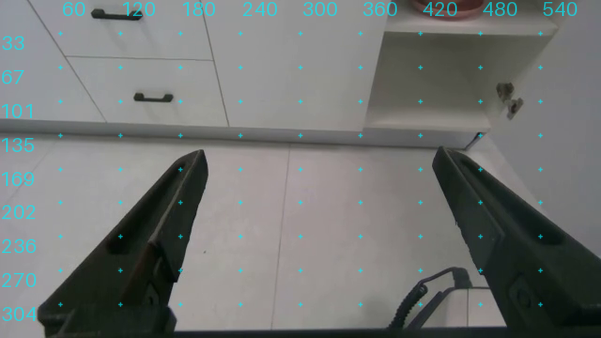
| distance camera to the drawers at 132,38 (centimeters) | 68.7 |
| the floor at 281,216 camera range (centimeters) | 83.3 |
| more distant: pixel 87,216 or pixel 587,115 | pixel 87,216 |
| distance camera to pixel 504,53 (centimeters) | 82.6 |
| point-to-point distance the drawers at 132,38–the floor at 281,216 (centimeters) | 55.0 |
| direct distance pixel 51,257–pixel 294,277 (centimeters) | 59.7 |
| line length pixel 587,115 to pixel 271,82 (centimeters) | 67.4 |
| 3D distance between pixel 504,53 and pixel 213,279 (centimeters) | 95.4 |
